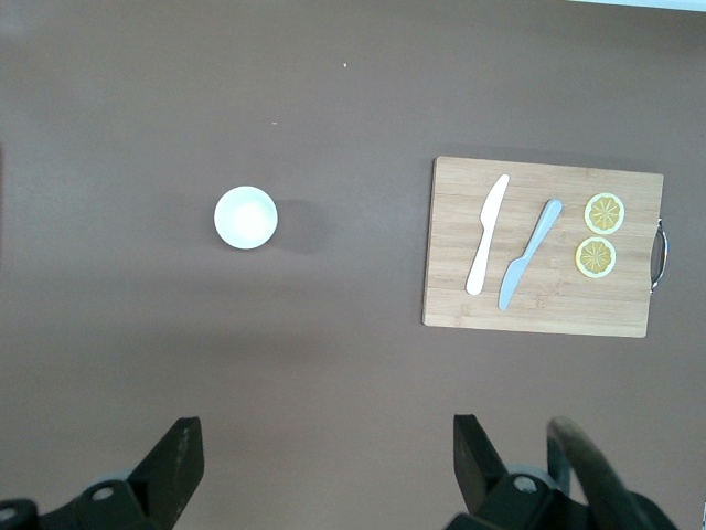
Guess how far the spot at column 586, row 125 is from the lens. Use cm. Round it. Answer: approx. 61 cm
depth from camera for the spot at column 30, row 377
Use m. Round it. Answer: approx. 0.60 m
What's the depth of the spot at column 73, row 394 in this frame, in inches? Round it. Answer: approx. 24 in
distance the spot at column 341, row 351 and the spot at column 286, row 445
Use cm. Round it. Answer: approx. 16 cm
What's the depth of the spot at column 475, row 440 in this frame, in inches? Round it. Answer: approx. 5 in
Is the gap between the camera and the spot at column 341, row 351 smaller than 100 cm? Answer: yes
